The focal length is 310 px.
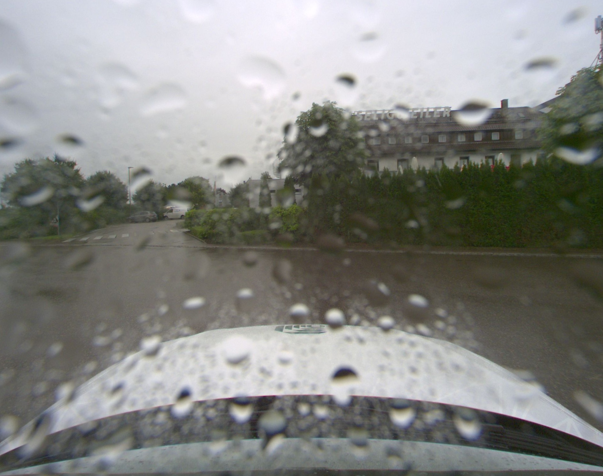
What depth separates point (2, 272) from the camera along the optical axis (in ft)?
29.4

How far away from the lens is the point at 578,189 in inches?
379

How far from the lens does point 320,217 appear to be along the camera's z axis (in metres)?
12.9

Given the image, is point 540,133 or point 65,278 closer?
point 65,278

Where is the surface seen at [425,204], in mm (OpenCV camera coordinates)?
(4584, -1229, 11336)

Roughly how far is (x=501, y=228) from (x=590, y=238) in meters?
2.34

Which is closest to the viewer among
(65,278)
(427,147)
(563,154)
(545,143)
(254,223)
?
(65,278)

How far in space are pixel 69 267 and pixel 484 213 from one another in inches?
538

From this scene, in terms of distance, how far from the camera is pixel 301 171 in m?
16.7

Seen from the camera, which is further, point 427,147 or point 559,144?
point 427,147

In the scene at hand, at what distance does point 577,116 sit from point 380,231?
8282 mm

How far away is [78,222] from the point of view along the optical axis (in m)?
26.8

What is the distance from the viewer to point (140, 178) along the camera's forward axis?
49019mm

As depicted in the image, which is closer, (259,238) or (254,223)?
(259,238)

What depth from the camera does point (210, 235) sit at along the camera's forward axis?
15640 millimetres

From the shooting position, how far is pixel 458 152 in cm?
3186

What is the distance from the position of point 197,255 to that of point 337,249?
527 cm

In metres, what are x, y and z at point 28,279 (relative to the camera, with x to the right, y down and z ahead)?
(-6.89, 1.02, 7.74)

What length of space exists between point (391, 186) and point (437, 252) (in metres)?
3.06

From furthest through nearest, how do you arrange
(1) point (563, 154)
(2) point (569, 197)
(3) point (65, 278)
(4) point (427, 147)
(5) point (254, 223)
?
(4) point (427, 147), (5) point (254, 223), (1) point (563, 154), (2) point (569, 197), (3) point (65, 278)

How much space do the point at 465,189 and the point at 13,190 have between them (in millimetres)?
28870

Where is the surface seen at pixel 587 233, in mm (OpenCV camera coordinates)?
(8833, -153, 9679)

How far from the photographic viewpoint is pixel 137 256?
11177 mm
